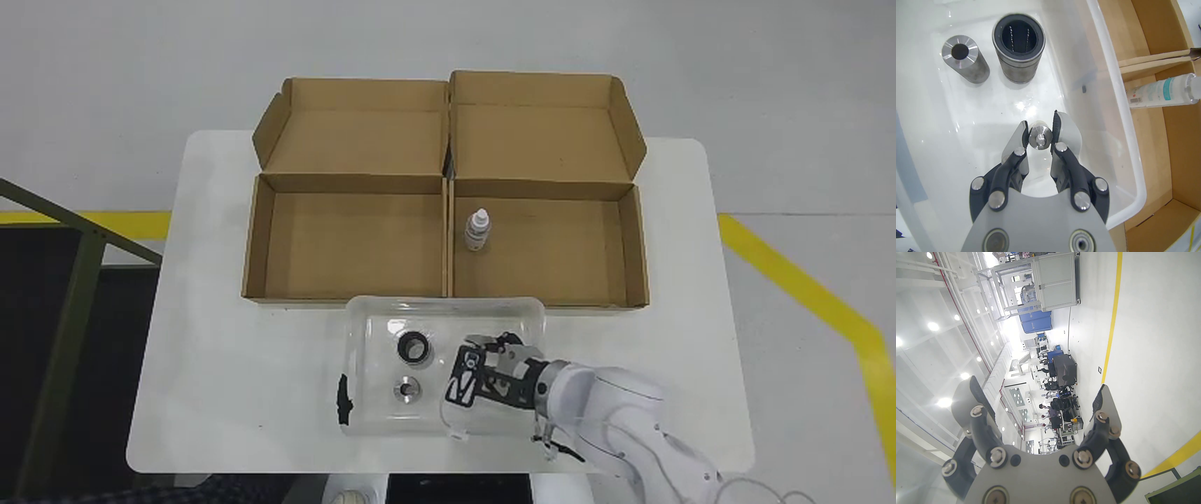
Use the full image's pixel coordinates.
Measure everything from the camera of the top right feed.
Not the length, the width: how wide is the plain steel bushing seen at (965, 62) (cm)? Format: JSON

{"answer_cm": 3.6}

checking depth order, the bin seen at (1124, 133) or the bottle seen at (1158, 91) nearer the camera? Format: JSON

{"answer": "bin"}

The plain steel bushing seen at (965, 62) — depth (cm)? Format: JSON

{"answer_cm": 11.7}

